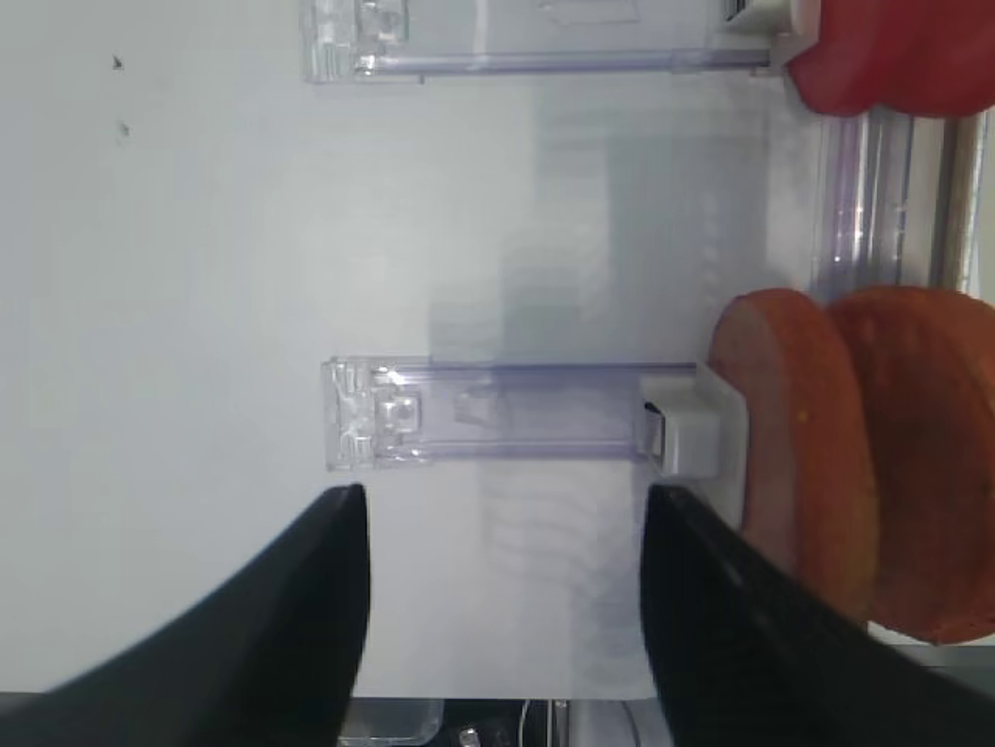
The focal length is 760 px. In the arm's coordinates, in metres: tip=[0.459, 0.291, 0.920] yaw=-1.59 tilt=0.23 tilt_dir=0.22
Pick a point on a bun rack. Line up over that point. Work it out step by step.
Bun rack: at (498, 411)
Going straight down, the gripper lands at: (520, 358)
Gap right in the picture ≈ -0.008 m
Gap up in the picture ≈ -0.018 m
Picture right, in the arm's axes = (cos(yaw), sin(yaw)) = (cos(-1.59), sin(-1.59)) = (-0.019, -1.000)
Picture up, in the arm's axes = (-sin(yaw), cos(yaw)) = (1.000, -0.019)
Move = gap right × picture right + gap up × picture up = -0.008 × (-0.019, -1.000) + (-0.018) × (1.000, -0.019) = (-0.018, 0.008) m
Target = tip + move = (0.459, 0.291) + (-0.018, 0.008) = (0.441, 0.299) m
Length of the move = √((-0.018)² + 0.008²) = 0.01970 m
Lined up to begin with (within 0.02 m)? 0.01970 < 0.02, so yes
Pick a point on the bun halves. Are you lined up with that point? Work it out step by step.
Bun halves: at (846, 466)
Going straight down, the gripper lands at: (520, 358)
Gap right in the picture ≈ 0.071 m
Gap up in the picture ≈ -0.006 m
Picture right, in the arm's axes = (cos(yaw), sin(yaw)) = (cos(-1.59), sin(-1.59)) = (-0.019, -1.000)
Picture up, in the arm's axes = (-sin(yaw), cos(yaw)) = (1.000, -0.019)
Move = gap right × picture right + gap up × picture up = 0.071 × (-0.019, -1.000) + (-0.006) × (1.000, -0.019) = (-0.007, -0.071) m
Target = tip + move = (0.459, 0.291) + (-0.007, -0.071) = (0.452, 0.220) m
Length of the move = √((-0.007)² + (-0.071)²) = 0.071 m
Lined up (within 0.02 m)? 0.071 ≥ 0.02, so no
